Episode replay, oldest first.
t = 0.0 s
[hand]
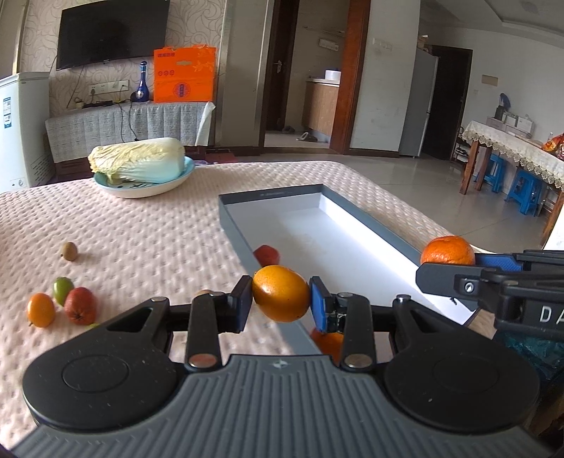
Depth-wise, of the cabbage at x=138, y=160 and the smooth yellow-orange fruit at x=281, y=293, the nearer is the smooth yellow-orange fruit.
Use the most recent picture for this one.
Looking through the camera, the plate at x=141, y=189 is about 38.3 cm away.
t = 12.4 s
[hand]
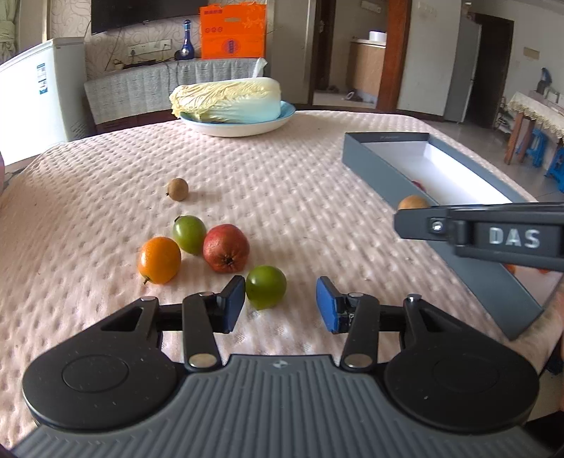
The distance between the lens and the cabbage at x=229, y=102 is 39.2 cm.
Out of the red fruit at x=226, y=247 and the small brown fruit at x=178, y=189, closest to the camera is the red fruit.
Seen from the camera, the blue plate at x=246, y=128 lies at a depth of 37.4 cm.
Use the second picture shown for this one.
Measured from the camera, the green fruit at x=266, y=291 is 15.6 cm away.
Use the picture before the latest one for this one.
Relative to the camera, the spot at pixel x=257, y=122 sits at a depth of 217.8 cm.
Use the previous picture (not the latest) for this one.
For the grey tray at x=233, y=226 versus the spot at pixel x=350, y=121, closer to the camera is the grey tray at x=233, y=226.
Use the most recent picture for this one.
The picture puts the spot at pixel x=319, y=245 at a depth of 21.8 cm.
